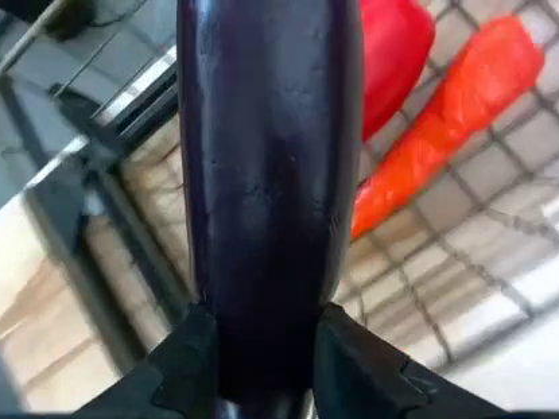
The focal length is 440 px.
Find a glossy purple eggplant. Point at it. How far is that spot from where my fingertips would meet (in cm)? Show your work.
Where the fingertips would meet: at (265, 323), depth ≈ 11.0 cm
Glossy purple eggplant: at (270, 51), depth ≈ 8.2 cm
Ahead = object depth - fingertip depth = 8.2 - 11.0 = -2.8 cm
Right of the fingertips ≈ -0.2 cm
Down from the fingertips ≈ -5.6 cm
Distance = √(ahead² + right² + down²) = √((-2.8)² + (-0.2)² + (-5.6)²) = 6.3 cm
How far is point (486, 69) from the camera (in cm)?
20.6
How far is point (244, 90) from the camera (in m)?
0.085
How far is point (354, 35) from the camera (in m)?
0.086
